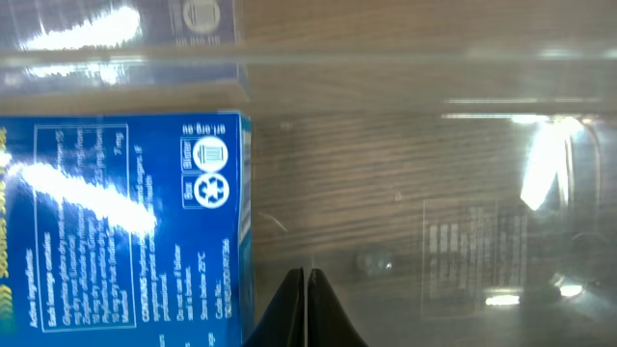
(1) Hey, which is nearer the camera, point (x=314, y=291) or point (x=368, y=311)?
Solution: point (x=314, y=291)
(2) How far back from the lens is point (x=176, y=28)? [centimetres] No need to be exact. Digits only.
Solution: 11
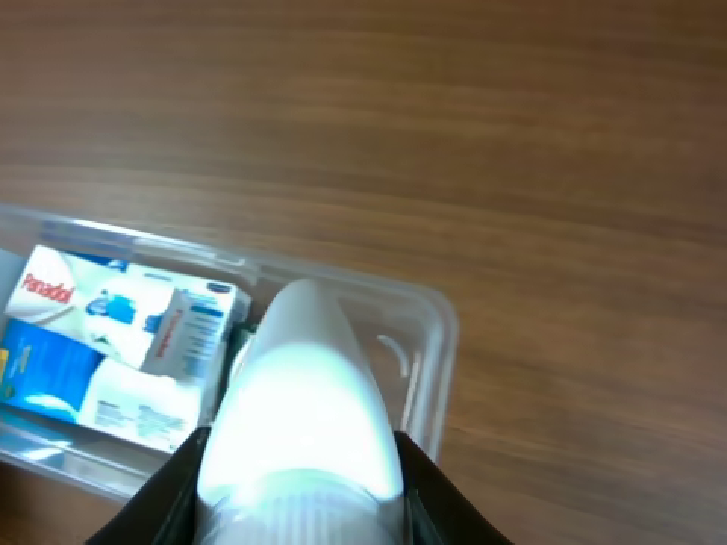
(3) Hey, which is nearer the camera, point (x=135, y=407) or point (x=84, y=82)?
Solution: point (x=135, y=407)
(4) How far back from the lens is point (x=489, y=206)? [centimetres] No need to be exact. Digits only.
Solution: 35
